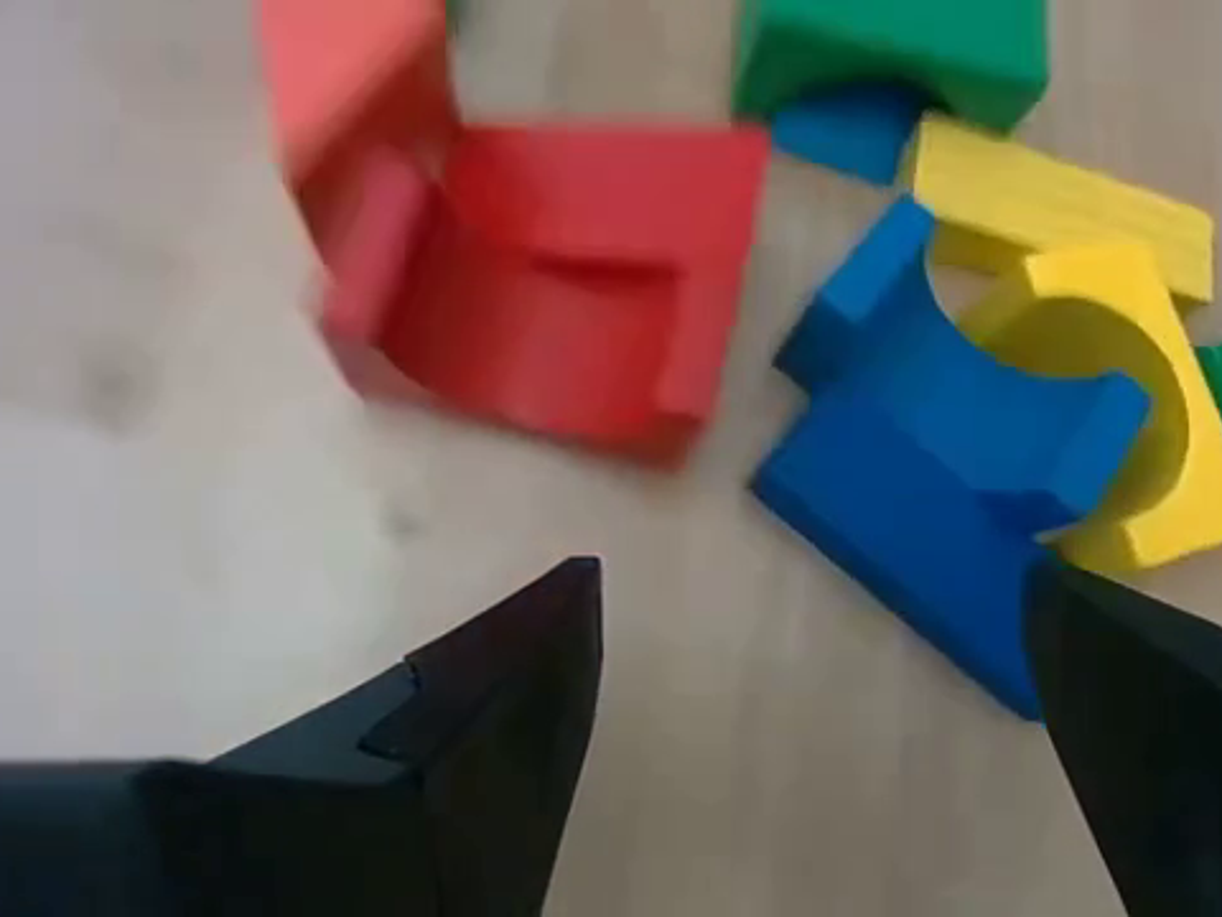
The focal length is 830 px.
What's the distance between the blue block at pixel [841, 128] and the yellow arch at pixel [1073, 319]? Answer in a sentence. The distance of the blue block at pixel [841, 128] from the yellow arch at pixel [1073, 319] is about 6.3 centimetres.
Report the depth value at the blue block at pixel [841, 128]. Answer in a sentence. The depth of the blue block at pixel [841, 128] is 17.3 centimetres.
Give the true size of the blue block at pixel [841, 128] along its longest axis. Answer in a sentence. The actual length of the blue block at pixel [841, 128] is close to 2.5 centimetres.
